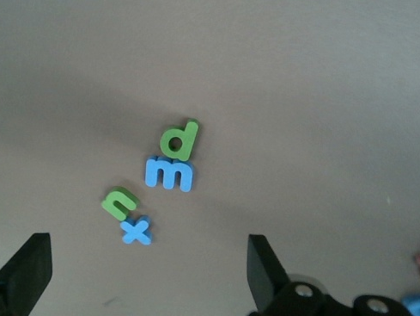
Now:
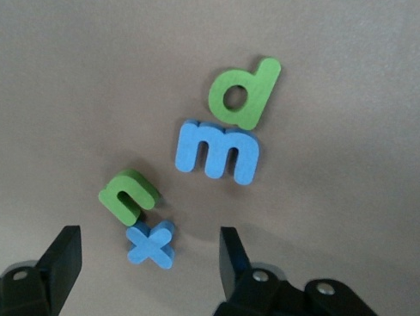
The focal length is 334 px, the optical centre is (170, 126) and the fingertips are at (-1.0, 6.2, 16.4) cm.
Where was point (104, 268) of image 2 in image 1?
[108, 248]
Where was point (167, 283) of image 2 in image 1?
[148, 254]
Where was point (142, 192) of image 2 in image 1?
[128, 200]
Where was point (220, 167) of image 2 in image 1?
[171, 182]
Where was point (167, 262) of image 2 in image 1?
[147, 240]
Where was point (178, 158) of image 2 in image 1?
[146, 179]
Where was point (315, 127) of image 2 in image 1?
[224, 156]
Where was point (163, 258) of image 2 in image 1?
[144, 238]
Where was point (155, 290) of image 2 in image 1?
[142, 259]
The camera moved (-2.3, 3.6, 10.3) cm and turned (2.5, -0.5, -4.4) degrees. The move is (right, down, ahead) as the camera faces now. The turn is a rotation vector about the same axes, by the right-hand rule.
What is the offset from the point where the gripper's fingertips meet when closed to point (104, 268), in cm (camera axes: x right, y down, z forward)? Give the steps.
In image 1: (108, 248)
Lens distortion: small
Without the rotation = (108, 248) rotated by (-2.5, 0.5, 4.4) degrees = (100, 259)
Parallax in y = 259 - 268 = -9 px, too small to triangulate
Depth by eye ≈ 18.8 cm
Right of the camera = (x - centre x) · depth / focal length = (104 - 170) · 18.8 / 334 = -3.7 cm
Down from the camera = (y - centre y) · depth / focal length = (268 - 126) · 18.8 / 334 = 8.0 cm
Offset = (right, down, depth) - fingertips = (-3.7, 8.0, 18.8) - (-1.0, 6.2, 16.4) = (-2.7, 1.8, 2.4) cm
Would closing now pinch that exact spot? no
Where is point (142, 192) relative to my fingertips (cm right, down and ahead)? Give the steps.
In image 1: (128, 200)
Lens distortion: small
Without the rotation = (128, 200) rotated by (-2.5, 0.5, 4.4) degrees = (124, 212)
Parallax in y = 212 - 192 = 20 px
Pixels from centre = 212 - 126 = 86 px
Depth = (focal length · move down - pixels from centre · move ahead) / parallax = (334 · 3.6 - 86 · 10.3) / 20 = (1202.4 - 885.8) / 20 = 316.6 / 20 = 15.8 cm
Right of the camera = (x - centre x) · depth / focal length = (142 - 170) · 15.8 / 334 = -1.3 cm
Down from the camera = (y - centre y) · depth / focal length = (192 - 126) · 15.8 / 334 = 3.1 cm
Offset = (right, down, depth) - fingertips = (-1.3, 3.1, 15.8) - (-1.0, 6.2, 16.4) = (-0.3, -3.1, -0.6) cm
Would closing now pinch that exact spot? no
